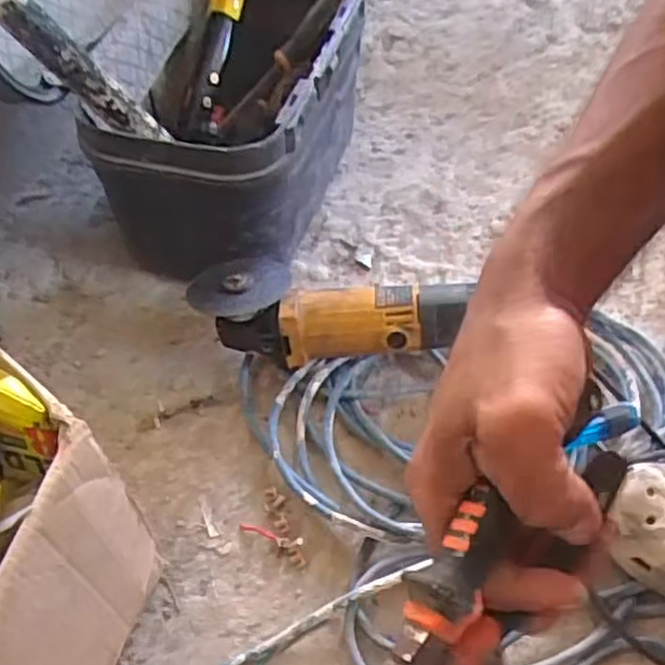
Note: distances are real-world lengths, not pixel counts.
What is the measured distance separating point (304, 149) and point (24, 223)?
0.336 m

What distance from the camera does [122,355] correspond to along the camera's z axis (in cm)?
73.9

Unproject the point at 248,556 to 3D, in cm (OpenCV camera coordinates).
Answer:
(-7.1, 18.9, 58.7)

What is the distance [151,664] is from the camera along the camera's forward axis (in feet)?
1.731

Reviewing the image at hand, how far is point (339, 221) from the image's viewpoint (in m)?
0.868

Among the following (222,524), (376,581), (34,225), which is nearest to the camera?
(376,581)

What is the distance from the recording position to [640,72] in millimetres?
316

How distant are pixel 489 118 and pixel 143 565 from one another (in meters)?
0.710

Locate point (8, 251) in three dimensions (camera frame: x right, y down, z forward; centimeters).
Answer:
(-35.1, -8.1, 81.8)

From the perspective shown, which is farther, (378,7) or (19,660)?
(378,7)

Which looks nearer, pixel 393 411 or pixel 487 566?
pixel 487 566

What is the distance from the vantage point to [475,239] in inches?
33.21

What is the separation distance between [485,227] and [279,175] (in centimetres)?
26.5

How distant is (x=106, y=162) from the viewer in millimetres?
707

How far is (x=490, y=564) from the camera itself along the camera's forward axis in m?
0.251

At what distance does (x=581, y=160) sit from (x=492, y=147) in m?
0.665

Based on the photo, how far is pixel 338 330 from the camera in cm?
67.0

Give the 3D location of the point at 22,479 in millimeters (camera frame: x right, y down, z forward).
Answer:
(-212, 101, 485)

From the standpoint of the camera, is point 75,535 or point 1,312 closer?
point 75,535

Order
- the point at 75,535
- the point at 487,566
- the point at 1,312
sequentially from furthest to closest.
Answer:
the point at 1,312, the point at 75,535, the point at 487,566

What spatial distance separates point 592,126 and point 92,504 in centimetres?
34.0

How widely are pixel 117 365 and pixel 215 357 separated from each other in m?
0.099

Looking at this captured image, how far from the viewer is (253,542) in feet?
1.951
